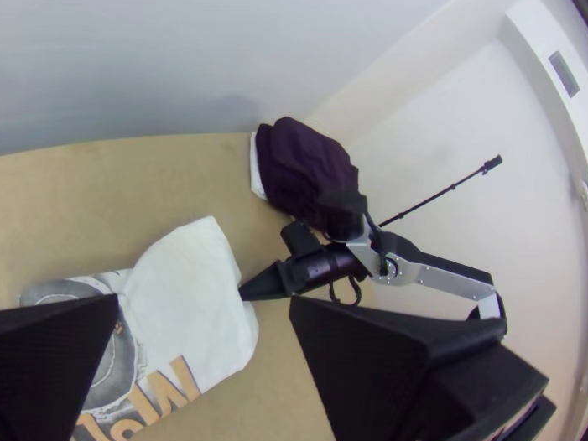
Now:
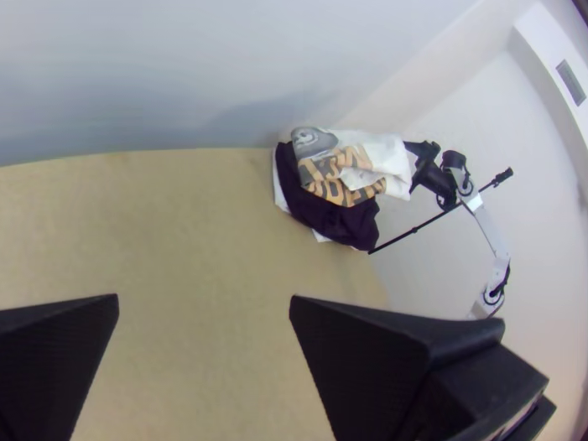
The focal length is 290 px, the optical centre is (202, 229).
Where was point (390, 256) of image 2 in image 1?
hidden
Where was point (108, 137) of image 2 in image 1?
[81, 126]
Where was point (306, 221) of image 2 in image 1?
[284, 208]
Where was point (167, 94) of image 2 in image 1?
[139, 80]
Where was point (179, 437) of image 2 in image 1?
[152, 434]
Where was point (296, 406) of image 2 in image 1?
[274, 400]
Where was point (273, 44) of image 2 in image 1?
[251, 27]
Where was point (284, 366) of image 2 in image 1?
[261, 360]
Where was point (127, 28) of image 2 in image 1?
[93, 14]
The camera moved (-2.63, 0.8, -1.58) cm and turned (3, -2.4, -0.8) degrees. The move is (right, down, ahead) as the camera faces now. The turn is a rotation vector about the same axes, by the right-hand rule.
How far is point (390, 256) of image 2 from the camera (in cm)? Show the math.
In image 1: hidden, so can't triangulate
Depth by eye ≈ 164.4 cm
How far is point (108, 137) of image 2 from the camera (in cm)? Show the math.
In image 1: (81, 126)
Lens distortion: too large to triangulate
Depth by eye ≈ 58.4 cm
